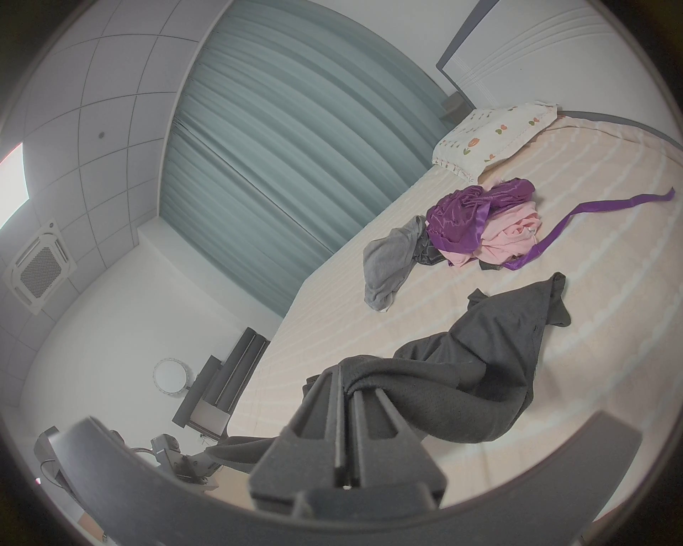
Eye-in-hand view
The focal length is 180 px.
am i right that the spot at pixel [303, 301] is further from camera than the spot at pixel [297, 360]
yes
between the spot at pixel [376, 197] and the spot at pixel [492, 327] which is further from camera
spot at pixel [376, 197]
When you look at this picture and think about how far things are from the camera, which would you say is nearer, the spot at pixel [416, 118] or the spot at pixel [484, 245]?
spot at pixel [484, 245]
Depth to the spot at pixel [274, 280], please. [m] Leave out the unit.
2.426
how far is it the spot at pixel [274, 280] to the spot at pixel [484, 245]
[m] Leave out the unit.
2.436
